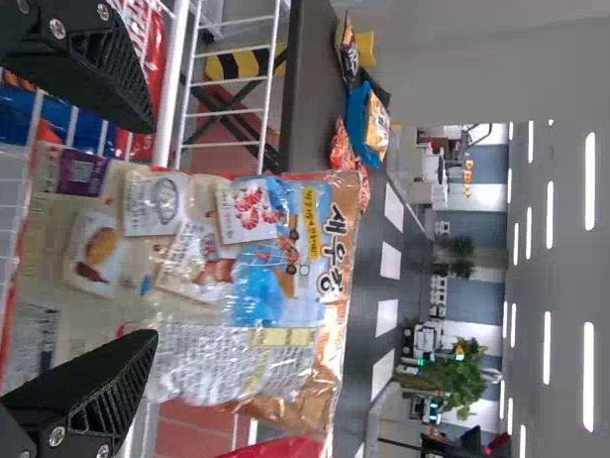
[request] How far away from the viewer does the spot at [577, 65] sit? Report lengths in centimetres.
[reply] Somewhere near 146.8 cm.
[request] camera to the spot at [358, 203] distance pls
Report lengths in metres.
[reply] Around 0.243 m.
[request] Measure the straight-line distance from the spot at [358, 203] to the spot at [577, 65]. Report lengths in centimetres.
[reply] roughly 170.4 cm
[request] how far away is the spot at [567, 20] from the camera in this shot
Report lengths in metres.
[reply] I'd say 1.252 m.
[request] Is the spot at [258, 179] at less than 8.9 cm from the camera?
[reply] no
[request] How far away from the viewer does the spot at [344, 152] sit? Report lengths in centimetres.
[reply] Maybe 129.4 cm.
